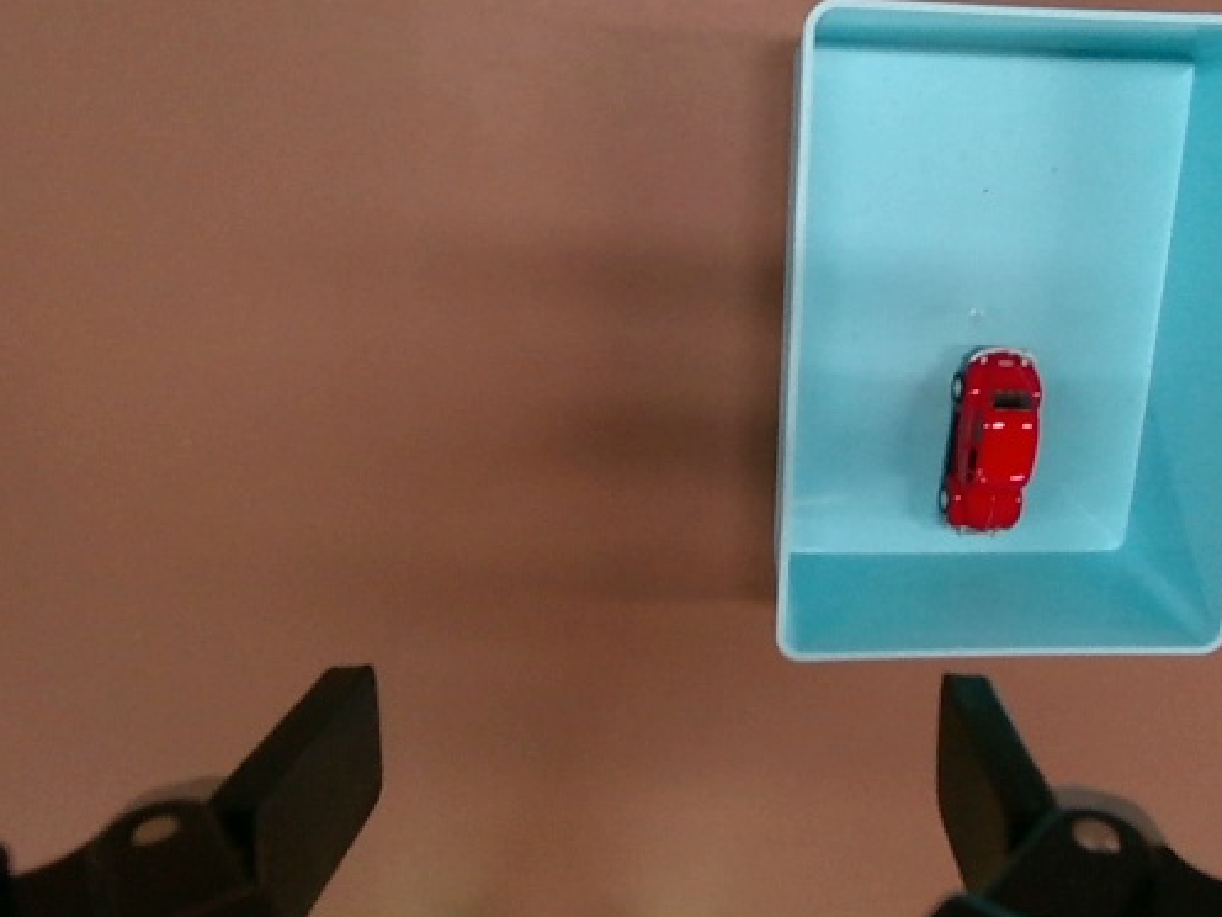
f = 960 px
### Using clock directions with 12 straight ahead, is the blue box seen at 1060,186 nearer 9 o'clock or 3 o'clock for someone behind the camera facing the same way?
3 o'clock

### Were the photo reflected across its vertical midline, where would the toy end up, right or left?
left

